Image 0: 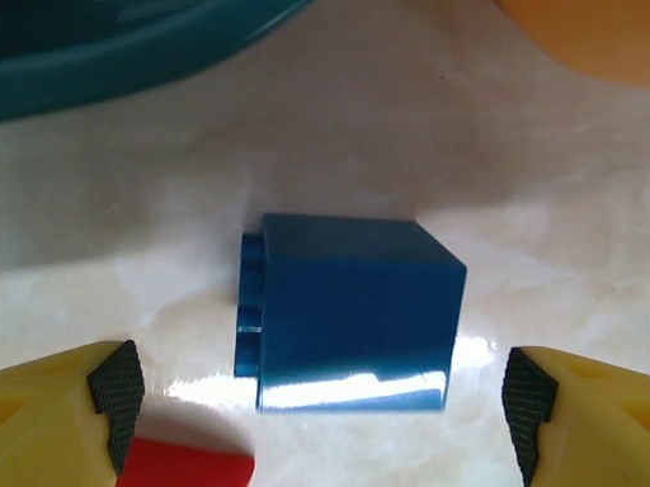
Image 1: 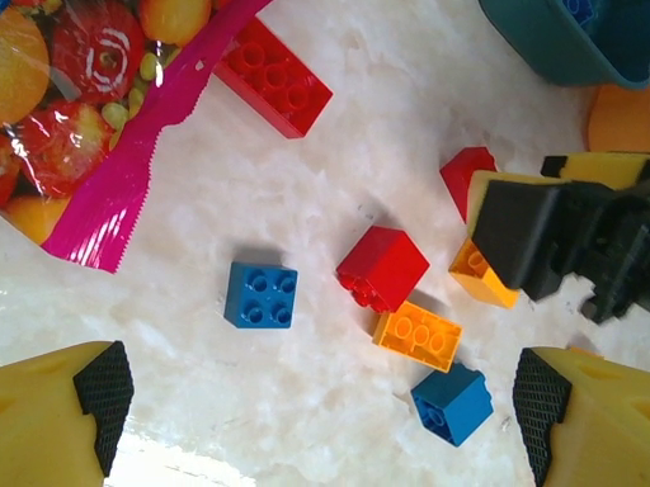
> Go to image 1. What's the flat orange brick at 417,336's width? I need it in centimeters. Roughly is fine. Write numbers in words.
Three centimetres.
